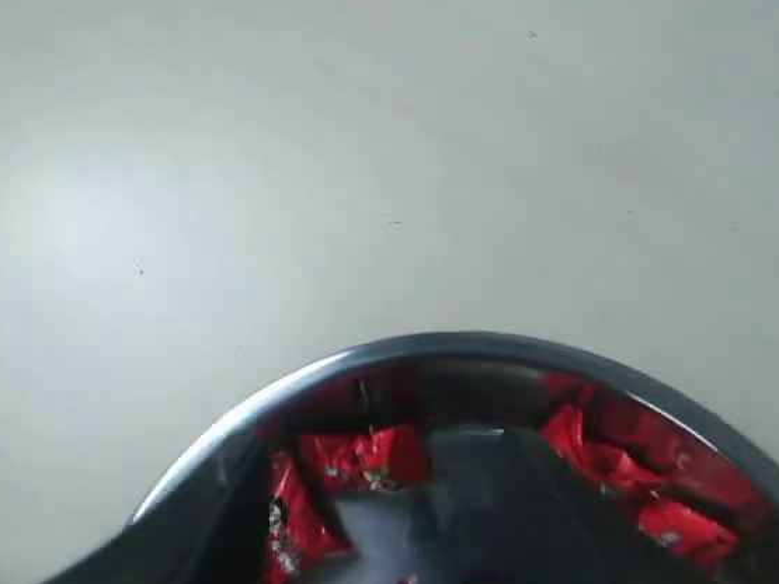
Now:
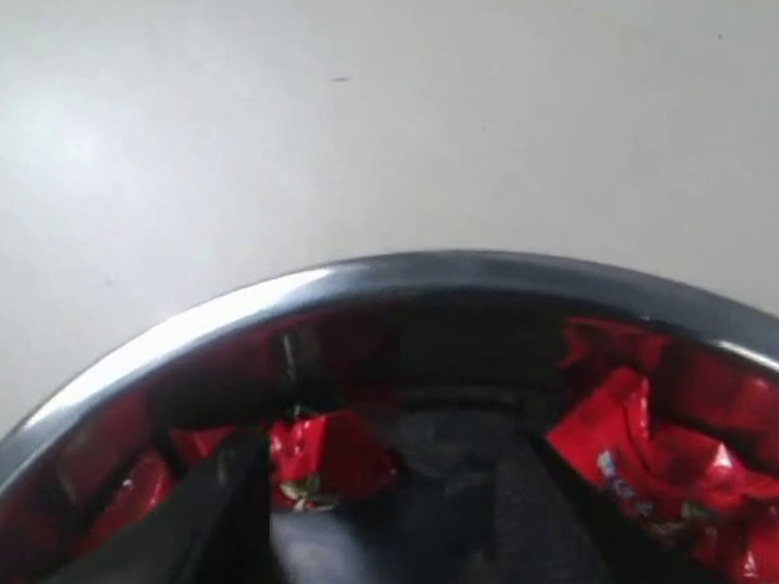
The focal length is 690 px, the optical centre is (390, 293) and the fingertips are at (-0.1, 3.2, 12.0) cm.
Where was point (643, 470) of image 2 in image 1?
[579, 465]
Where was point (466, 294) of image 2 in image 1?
[478, 357]
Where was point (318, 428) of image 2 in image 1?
[388, 436]
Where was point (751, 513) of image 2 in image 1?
[640, 492]
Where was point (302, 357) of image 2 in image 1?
[373, 394]
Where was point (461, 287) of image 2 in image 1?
[475, 353]
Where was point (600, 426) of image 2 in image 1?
[554, 438]
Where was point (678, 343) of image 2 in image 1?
[596, 388]
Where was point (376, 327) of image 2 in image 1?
[421, 376]
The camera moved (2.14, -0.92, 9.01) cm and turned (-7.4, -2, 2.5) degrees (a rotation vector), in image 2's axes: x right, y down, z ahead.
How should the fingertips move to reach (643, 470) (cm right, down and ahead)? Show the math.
Match in image 1: (579, 465)
Lens distortion: small
With the camera's turn undone = (579, 465) rotated by (7.4, 2, -2.5) degrees = (606, 365)
Shift in y = 365 - 470 = -105 px
Pixels from centre = 365 - 293 = 72 px
Depth = (focal length * move down - pixels from centre * move ahead) / shift = (690 * (-0.92) - 72 * 9.01) / (-105) = (-634.8 - 648.72) / (-105) = -1283.52 / (-105) = 12.2 cm
Right of the camera = (x - centre x) * depth / focal length = (643 - 390) * 12.2 / 690 = 4.5 cm
Down from the camera = (y - centre y) * depth / focal length = (470 - 293) * 12.2 / 690 = 3.1 cm
Offset = (right, down, depth) - fingertips = (4.5, 3.1, 12.2) - (-0.1, 3.2, 12.0) = (4.6, -0.1, 0.2) cm
If I closed now, would that point be between the fingertips? maybe
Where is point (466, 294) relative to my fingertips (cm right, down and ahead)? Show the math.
Match in image 1: (478, 357)
Lens distortion: small
With the camera's turn undone = (478, 357) rotated by (7.4, 2, -2.5) degrees = (503, 263)
Shift in x = 503 - 466 = 37 px
Pixels from centre = 503 - 390 = 113 px
Depth = (focal length * move right - pixels from centre * move ahead) / shift = (690 * 2.14 - 113 * 9.01) / 37 = (1476.6 - 1018.13) / 37 = 458.47 / 37 = 12.4 cm
Right of the camera = (x - centre x) * depth / focal length = (466 - 390) * 12.4 / 690 = 1.4 cm
Down from the camera = (y - centre y) * depth / focal length = (294 - 293) * 12.4 / 690 = 0.0 cm
Offset = (right, down, depth) - fingertips = (1.4, 0.0, 12.4) - (-0.1, 3.2, 12.0) = (1.5, -3.2, 0.4) cm
If I closed now, would that point be between the fingertips? no
